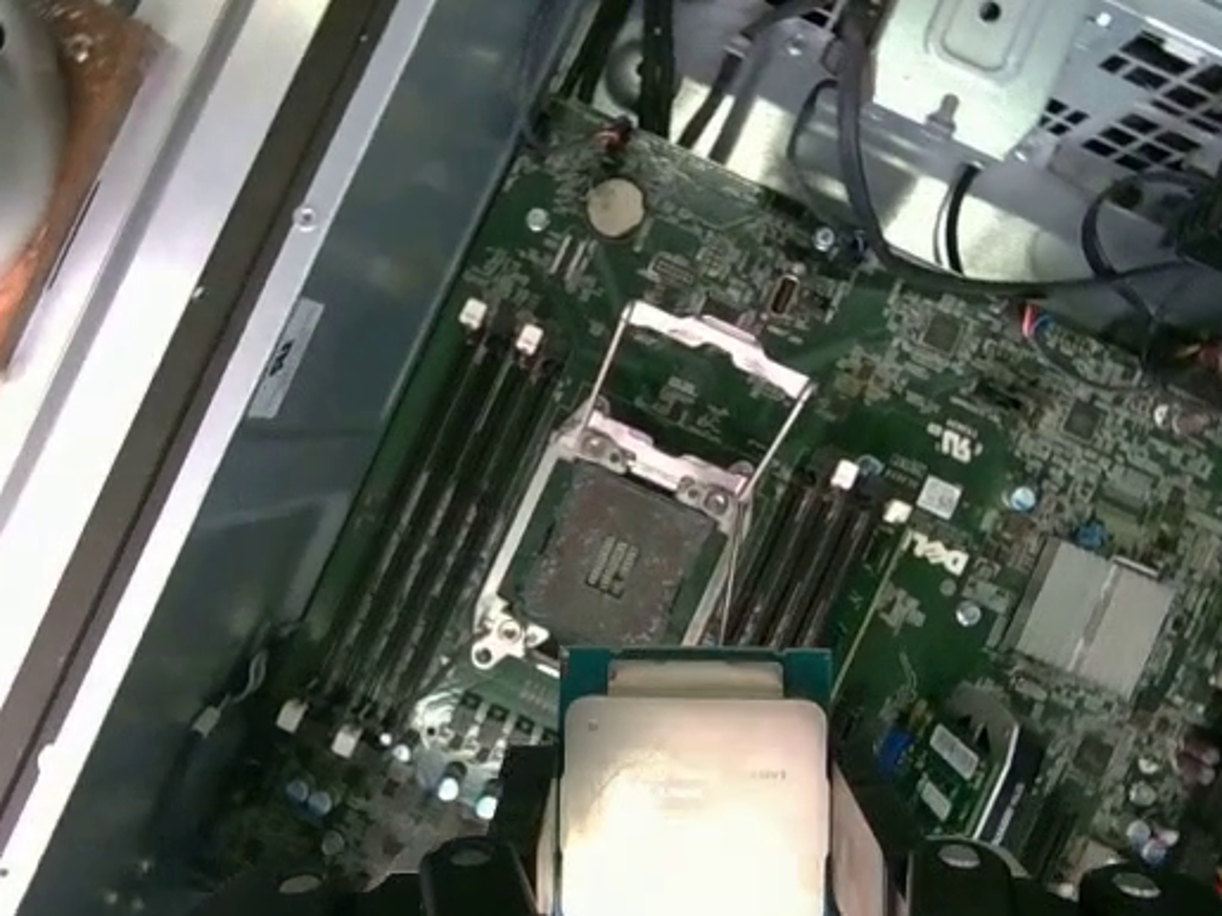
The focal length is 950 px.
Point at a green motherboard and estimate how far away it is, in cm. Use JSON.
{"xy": [1016, 542], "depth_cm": 33.1}
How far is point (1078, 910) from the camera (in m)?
0.106
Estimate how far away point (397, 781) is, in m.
0.326
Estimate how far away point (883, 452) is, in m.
0.332
